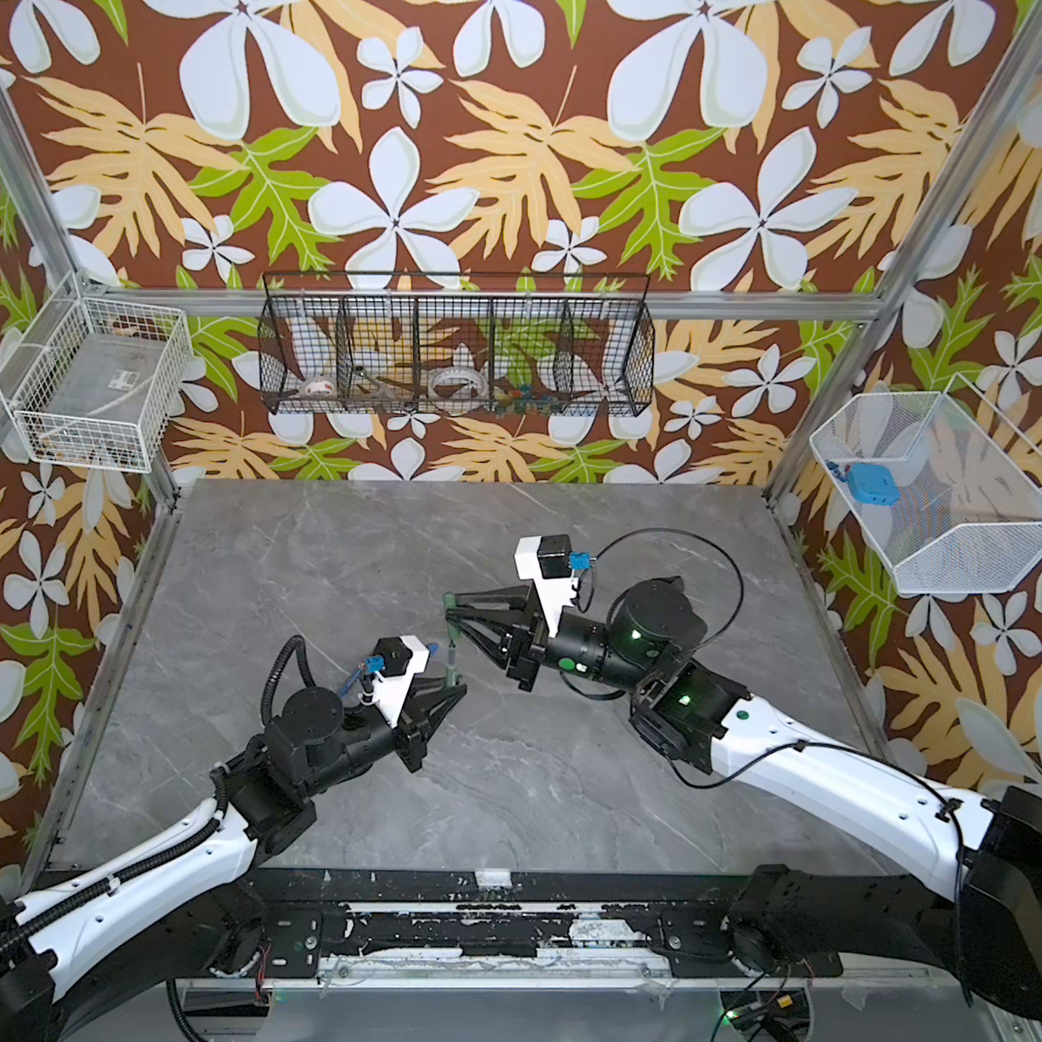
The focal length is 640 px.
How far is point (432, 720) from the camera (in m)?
0.717
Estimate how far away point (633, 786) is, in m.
0.876
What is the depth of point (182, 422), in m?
1.147
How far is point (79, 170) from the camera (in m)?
0.826
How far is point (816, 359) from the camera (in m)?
1.046
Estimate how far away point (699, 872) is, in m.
0.815
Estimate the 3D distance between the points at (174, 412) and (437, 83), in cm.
68.6
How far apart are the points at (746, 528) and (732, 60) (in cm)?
72.3
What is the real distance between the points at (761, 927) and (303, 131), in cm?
104.3
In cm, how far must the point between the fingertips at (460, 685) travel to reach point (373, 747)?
13.1
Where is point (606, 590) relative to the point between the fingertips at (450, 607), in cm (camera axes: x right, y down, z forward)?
13.9, -2.2, -7.4
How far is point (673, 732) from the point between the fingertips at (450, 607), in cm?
23.6
